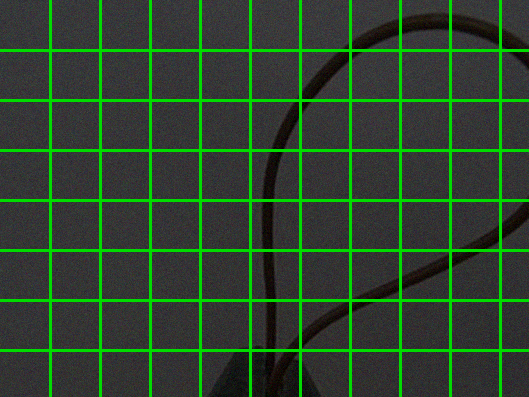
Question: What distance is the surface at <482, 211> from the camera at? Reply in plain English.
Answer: The distance from the camera to the surface at <482, 211> is 28.8 centimetres.

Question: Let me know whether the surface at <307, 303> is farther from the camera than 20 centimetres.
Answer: Yes.

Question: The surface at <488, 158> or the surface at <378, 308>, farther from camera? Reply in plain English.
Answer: Between the surface at <488, 158> and the surface at <378, 308>, the greater distance from the camera belongs to the surface at <378, 308>.

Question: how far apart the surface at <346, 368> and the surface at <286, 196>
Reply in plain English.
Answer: Measured in 3D, the distance from the surface at <346, 368> to the surface at <286, 196> is 10.1 centimetres.

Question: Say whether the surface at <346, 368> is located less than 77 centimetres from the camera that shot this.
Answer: Yes.

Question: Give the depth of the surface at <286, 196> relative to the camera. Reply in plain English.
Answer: The surface at <286, 196> is at a depth of 32.9 centimetres.

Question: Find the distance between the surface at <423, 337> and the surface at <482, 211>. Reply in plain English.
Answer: Straight-line distance, the surface at <423, 337> to the surface at <482, 211>: 7.5 centimetres.

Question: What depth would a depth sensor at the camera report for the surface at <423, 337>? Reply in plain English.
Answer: Seen from the camera, the surface at <423, 337> lies at a depth of 33.1 centimetres.

